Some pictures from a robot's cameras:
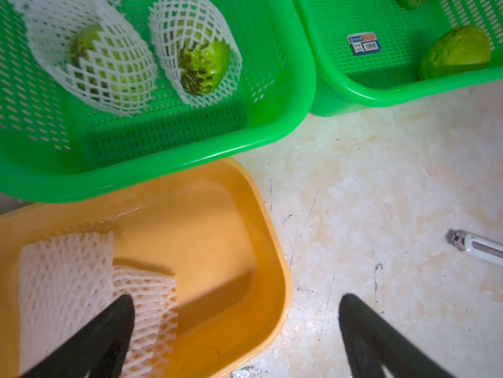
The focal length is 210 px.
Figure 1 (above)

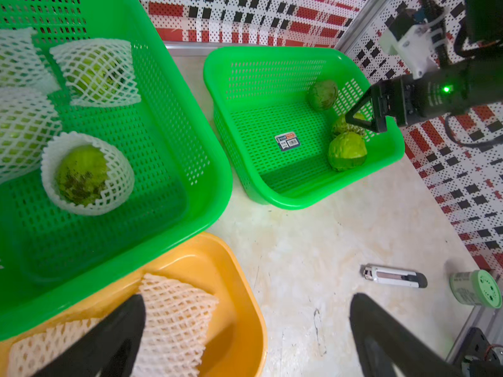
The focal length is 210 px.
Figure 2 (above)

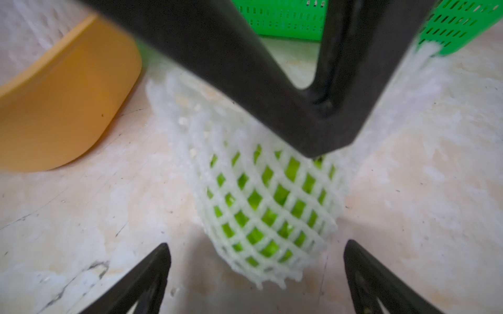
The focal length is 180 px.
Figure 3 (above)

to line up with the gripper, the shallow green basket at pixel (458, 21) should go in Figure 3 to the left.
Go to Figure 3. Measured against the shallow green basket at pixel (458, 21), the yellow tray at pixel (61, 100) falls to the left in the image.
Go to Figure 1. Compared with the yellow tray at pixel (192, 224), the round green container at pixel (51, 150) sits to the left in the photo.
